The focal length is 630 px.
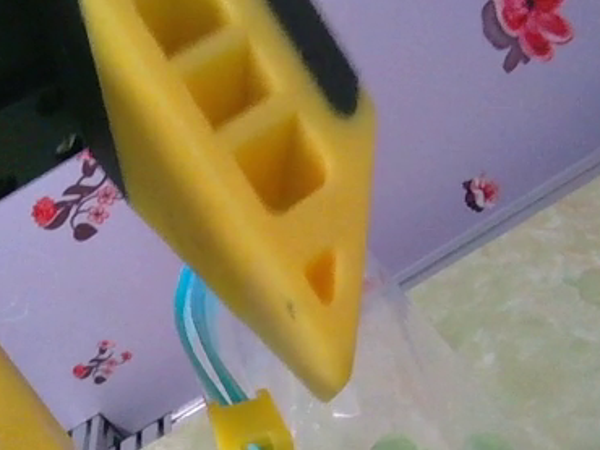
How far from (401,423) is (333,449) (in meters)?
0.059

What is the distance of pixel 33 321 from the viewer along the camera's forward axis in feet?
2.158

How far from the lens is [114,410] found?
2.362 ft

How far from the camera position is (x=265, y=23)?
0.085 metres

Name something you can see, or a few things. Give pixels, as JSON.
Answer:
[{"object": "slider", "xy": [261, 441]}]

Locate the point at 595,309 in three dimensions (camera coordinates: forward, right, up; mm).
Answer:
(474, 218, -64)

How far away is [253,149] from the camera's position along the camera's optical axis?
82 millimetres

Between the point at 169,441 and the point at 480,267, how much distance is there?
34.4cm

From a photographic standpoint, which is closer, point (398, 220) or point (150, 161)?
point (150, 161)

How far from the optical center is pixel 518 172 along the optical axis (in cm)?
69.3

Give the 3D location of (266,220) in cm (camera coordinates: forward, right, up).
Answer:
(7.9, -0.4, 0.0)

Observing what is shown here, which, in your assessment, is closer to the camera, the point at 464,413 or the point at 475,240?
the point at 464,413

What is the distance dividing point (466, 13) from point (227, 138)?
592 mm

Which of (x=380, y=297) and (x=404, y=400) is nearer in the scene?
(x=404, y=400)

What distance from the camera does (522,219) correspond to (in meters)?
0.631

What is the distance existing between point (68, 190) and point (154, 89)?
22.54 inches

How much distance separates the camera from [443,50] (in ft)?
2.064

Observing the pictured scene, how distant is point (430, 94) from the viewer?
0.643 meters
